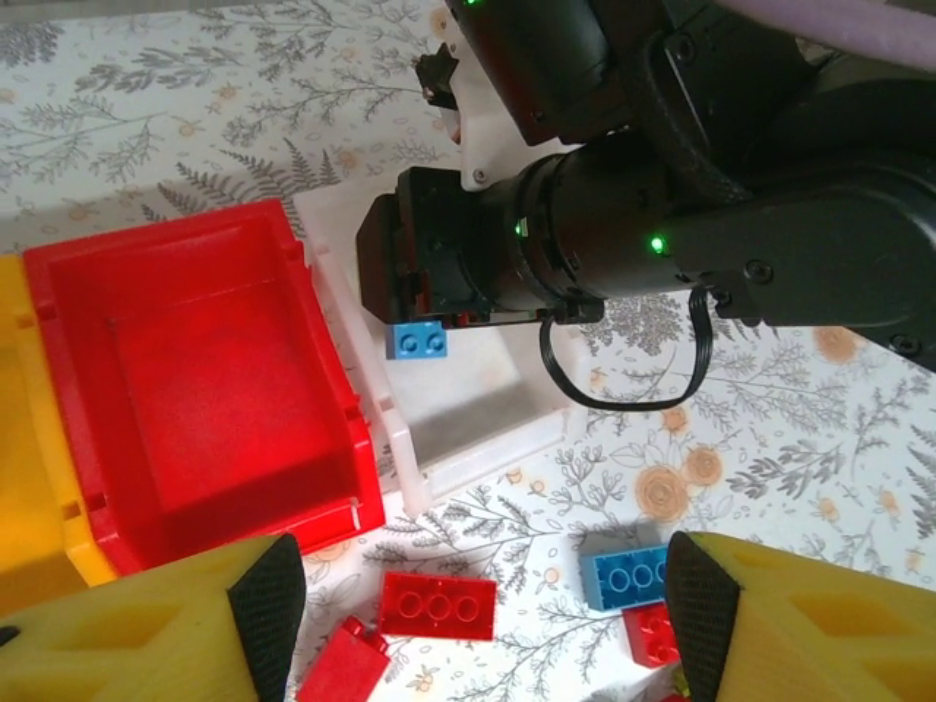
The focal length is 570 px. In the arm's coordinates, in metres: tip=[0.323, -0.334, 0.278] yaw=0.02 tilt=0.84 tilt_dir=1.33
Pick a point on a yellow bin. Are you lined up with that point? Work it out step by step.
Yellow bin: pixel (22, 439)
Where the gripper would land if lowered vertically: (359, 563)
Gap right in the image ~ -0.183 m
Gap up in the image ~ 0.065 m
Image right, in the arm's axes = (cos(yaw), sin(yaw)) = (cos(0.02), sin(0.02)) = (1.000, 0.020)
Image up, in the arm's axes = (-sin(yaw), cos(yaw)) = (-0.020, 1.000)
Move = gap right * image right + gap up * image up = -0.183 * (1.000, 0.020) + 0.065 * (-0.020, 1.000) = (-0.184, 0.061) m
Goal = tip + move = (0.323, -0.334) + (-0.184, 0.061) = (0.139, -0.273) m
Distance to move = sqrt((-0.184)**2 + 0.061**2) = 0.194 m
Lined up (within 0.02 m)? 0.194 >= 0.02, so no
